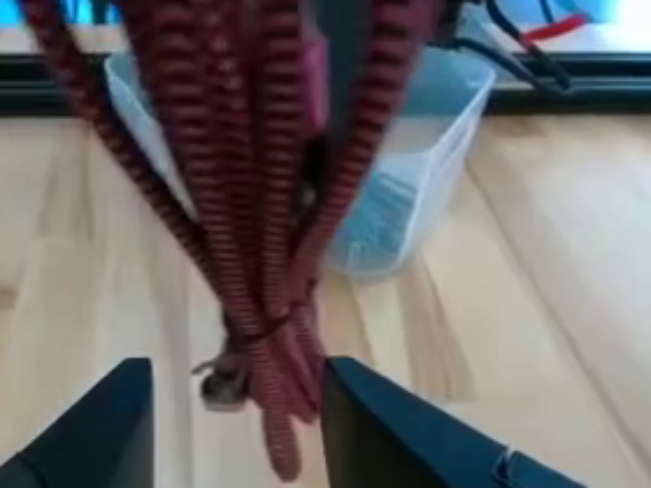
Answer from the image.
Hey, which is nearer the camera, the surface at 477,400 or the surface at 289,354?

Of the surface at 477,400 and the surface at 289,354, the shallower in depth is the surface at 289,354.

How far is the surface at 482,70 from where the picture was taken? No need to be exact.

The depth of the surface at 482,70 is 46 cm.

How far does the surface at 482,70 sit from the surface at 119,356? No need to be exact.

The distance of the surface at 119,356 from the surface at 482,70 is about 27 cm.

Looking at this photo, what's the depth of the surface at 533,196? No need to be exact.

The photo places the surface at 533,196 at a depth of 51 cm.

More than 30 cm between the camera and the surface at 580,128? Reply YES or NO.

YES

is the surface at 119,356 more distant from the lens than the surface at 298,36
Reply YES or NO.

YES

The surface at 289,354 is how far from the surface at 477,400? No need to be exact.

Going straight from the surface at 477,400 to the surface at 289,354 covers 27 cm.

